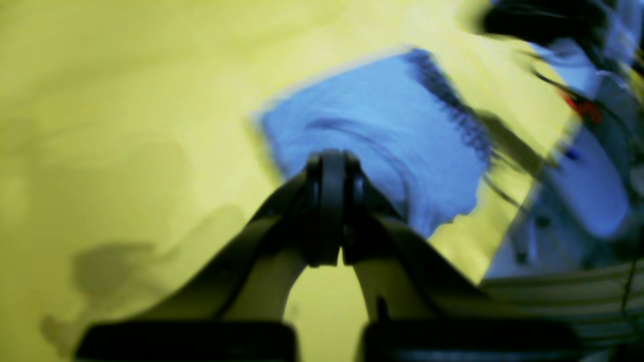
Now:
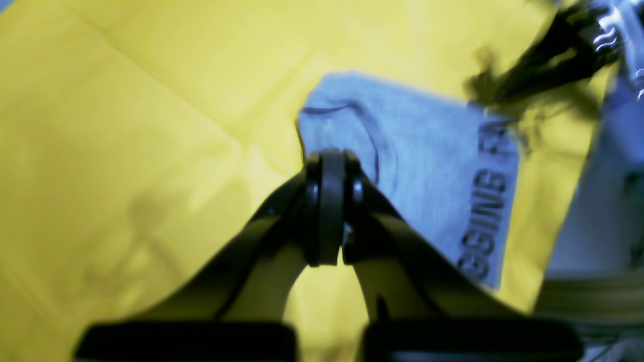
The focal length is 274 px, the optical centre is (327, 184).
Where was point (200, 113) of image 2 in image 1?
[179, 16]
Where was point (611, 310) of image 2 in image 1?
[559, 308]
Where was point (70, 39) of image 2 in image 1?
out of view
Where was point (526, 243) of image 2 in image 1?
[480, 230]
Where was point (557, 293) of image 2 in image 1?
[507, 294]
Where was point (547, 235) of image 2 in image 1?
[501, 229]
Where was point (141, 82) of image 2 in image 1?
out of view
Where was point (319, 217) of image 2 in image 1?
on the gripper
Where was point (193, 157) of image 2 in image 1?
[159, 48]
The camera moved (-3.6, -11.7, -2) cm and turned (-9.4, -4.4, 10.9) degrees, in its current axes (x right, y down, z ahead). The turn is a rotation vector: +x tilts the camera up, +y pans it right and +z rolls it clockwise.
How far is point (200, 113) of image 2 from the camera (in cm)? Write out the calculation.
Match in image 1: (179, 16)
Lens distortion: small
Without the rotation = (179, 16) rotated by (9.4, 4.4, -10.9) degrees = (155, -10)
Shift in y = -10 - 113 = -123 px
Pixels from centre = -10 - 184 = -194 px
Depth = (focal length * move down - pixels from centre * move ahead) / shift = (274 * (-11.7) - (-194) * (-2)) / (-123) = (-3205.8 - 388) / (-123) = -3593.8 / (-123) = 29.2 cm
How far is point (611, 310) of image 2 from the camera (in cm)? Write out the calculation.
Match in image 1: (559, 308)
Lens distortion: too large to triangulate
Depth by eye ~ 32.9 cm
